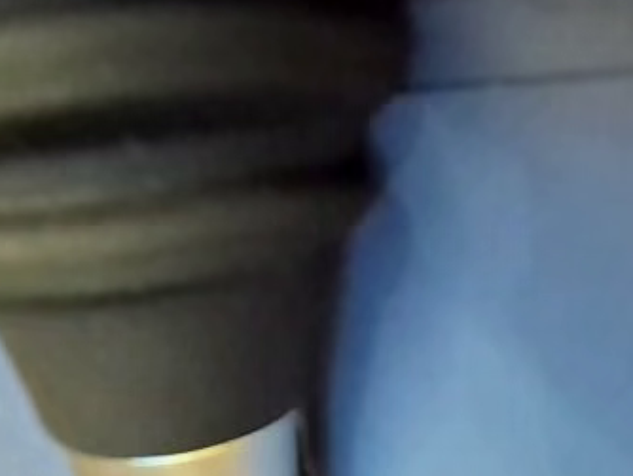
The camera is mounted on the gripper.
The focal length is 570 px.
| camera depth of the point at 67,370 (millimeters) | 84 |
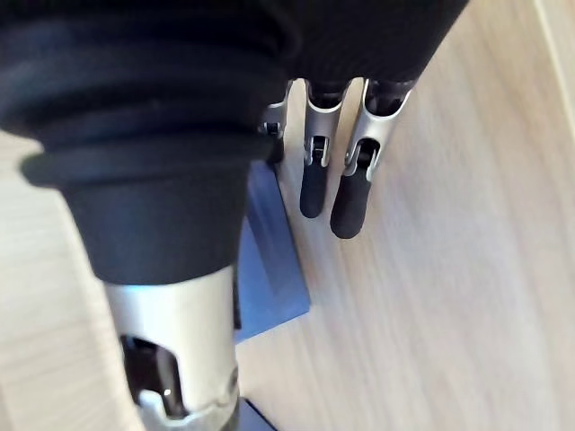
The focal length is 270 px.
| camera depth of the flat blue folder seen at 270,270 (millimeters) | 186 |
